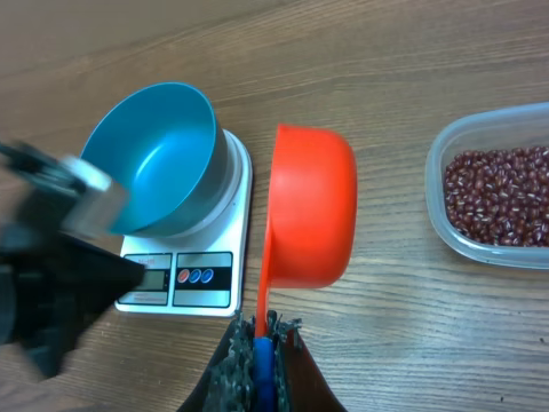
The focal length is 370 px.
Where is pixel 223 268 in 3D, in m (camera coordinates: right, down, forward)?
(-0.051, 0.063, 0.374)

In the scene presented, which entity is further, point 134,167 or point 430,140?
point 134,167

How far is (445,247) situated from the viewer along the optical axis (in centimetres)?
32.6

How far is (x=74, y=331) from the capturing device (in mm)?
235

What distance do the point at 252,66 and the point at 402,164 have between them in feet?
0.828

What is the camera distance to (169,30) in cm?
60.1

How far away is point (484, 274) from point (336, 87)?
256 mm

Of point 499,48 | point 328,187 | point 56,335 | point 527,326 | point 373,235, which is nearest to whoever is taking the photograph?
point 328,187

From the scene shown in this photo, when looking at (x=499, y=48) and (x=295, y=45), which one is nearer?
(x=499, y=48)

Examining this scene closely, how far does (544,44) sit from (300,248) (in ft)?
1.336

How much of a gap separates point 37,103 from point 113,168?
1.250 ft

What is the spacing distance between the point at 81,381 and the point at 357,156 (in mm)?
388

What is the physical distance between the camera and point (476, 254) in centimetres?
25.4

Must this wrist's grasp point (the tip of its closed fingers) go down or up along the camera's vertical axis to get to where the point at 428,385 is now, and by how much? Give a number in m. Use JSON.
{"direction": "down", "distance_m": 0.106}

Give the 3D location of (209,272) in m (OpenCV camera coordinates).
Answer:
(-0.066, 0.068, 0.378)

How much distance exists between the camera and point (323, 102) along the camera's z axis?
436 mm

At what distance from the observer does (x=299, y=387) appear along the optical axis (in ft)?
0.202

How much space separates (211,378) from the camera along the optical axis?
2.55 inches

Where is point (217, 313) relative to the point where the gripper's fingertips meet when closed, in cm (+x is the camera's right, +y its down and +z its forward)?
(-5.5, 7.0, 26.9)

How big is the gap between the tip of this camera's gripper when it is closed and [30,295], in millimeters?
195

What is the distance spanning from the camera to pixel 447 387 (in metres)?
0.286

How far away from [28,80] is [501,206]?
2.683ft

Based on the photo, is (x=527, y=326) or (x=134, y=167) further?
(x=134, y=167)

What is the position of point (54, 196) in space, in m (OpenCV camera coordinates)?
(-0.133, -0.006, 0.222)

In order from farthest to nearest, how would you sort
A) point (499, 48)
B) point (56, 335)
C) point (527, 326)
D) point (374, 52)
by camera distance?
1. point (374, 52)
2. point (499, 48)
3. point (527, 326)
4. point (56, 335)

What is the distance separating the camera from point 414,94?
15.63 inches

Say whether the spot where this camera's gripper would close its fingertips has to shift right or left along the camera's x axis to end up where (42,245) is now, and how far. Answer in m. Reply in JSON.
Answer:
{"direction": "left", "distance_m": 0.141}
